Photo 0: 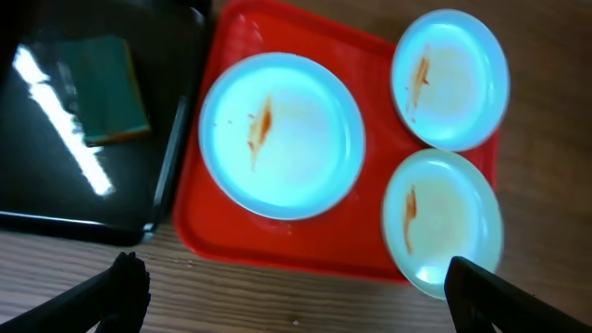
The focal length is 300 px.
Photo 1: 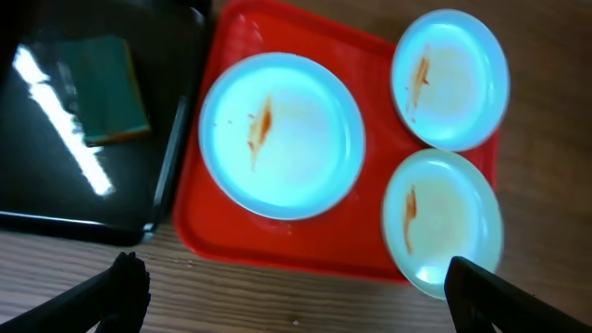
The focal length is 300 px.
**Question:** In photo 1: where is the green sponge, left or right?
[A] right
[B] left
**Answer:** [B] left

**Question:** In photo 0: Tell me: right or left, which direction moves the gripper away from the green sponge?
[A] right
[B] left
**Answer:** [A] right

